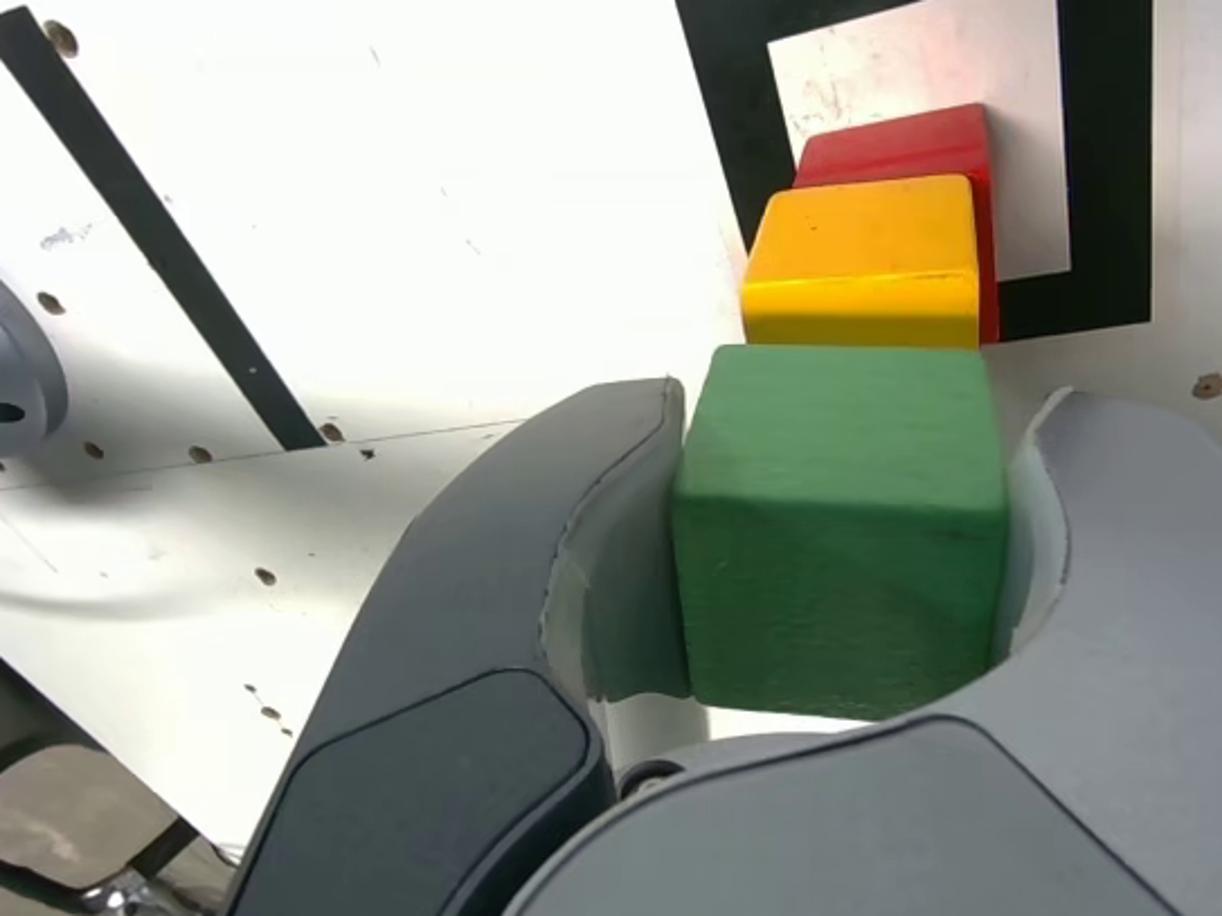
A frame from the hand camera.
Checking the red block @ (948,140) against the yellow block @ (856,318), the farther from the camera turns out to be the red block.
